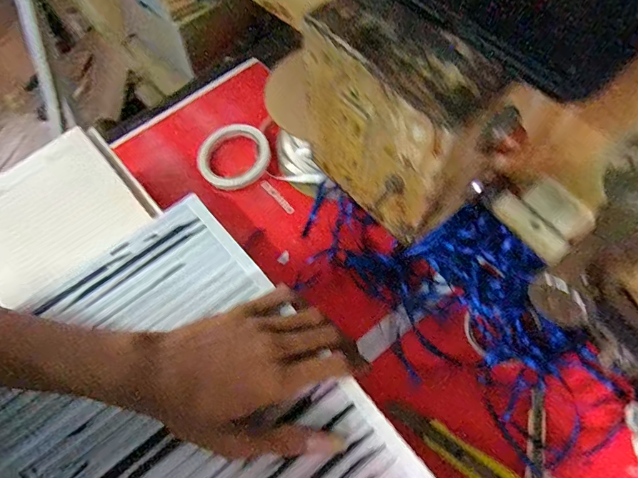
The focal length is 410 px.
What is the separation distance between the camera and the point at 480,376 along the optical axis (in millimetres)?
438

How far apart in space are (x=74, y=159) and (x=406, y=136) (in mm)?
411

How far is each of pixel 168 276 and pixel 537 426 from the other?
1.291ft

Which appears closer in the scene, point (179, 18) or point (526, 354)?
point (526, 354)

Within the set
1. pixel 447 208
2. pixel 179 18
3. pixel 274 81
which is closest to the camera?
pixel 447 208

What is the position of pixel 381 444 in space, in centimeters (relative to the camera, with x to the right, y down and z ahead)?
(4.2, 13.9, 26.7)

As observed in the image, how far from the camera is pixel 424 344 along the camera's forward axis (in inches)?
18.18

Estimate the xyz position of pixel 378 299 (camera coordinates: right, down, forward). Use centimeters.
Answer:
(7.0, 7.3, 48.5)

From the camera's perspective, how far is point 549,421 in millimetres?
415

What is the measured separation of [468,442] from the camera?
412mm

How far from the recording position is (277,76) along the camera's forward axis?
1.599 ft

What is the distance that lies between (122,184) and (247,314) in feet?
1.167

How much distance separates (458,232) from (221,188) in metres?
0.313

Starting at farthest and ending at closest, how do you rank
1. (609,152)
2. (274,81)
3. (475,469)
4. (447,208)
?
(274,81)
(475,469)
(447,208)
(609,152)

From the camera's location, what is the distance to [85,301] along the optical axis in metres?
0.321

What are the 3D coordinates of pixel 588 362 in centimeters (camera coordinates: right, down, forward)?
(27.9, 12.9, 42.1)

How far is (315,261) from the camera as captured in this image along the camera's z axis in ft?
1.637

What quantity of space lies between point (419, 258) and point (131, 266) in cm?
31.5

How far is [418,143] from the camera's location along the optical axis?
238 mm

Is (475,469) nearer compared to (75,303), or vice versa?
(75,303)

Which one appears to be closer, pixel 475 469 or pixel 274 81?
pixel 475 469

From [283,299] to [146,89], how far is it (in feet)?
3.094

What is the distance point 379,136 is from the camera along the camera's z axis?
0.868ft
